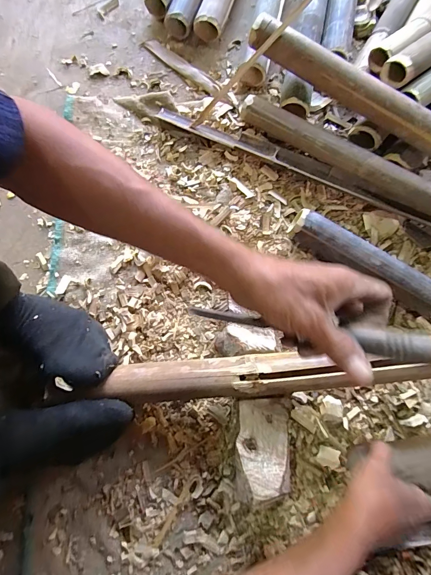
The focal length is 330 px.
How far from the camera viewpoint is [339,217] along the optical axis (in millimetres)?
570

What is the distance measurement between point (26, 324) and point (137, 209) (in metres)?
0.29

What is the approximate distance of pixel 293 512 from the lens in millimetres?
522

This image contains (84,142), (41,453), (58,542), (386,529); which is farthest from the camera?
(58,542)

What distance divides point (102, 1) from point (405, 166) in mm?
682

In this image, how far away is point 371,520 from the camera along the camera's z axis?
0.38 meters

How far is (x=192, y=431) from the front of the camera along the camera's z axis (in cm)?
52.8

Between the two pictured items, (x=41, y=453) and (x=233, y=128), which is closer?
(x=41, y=453)

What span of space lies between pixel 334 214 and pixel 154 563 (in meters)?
0.59

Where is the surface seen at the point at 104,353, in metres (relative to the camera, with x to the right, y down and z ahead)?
(-0.162, 0.089, 0.485)

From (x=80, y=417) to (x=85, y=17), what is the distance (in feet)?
2.44

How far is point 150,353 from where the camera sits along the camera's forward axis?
536mm

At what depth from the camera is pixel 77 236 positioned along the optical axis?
546 mm

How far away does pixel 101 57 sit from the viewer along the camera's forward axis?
1.910 feet

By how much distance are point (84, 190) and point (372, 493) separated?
435mm

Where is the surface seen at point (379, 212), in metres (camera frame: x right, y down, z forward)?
(0.285, -0.137, 0.564)

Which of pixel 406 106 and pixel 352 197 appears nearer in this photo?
pixel 406 106

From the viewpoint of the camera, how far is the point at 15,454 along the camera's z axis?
438 millimetres

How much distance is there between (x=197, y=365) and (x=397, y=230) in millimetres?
410

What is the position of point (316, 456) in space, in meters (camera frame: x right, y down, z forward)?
(0.146, 0.239, 0.526)

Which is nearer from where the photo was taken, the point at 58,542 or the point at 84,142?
the point at 84,142

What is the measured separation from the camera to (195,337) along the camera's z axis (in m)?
0.54

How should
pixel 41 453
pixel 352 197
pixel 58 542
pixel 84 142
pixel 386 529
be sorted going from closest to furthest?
pixel 84 142 < pixel 386 529 < pixel 41 453 < pixel 58 542 < pixel 352 197
